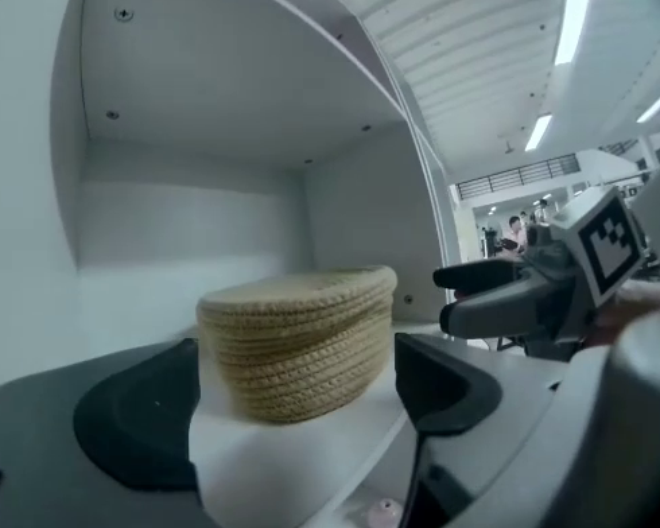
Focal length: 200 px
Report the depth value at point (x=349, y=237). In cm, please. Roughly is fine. approx. 36cm
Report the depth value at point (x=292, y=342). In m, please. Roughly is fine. approx. 0.13m
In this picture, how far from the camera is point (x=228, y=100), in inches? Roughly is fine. approx. 6in
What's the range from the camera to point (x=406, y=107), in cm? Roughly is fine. approx. 28cm
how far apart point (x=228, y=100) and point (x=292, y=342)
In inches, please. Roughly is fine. approx. 10in
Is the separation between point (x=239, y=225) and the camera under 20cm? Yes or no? no
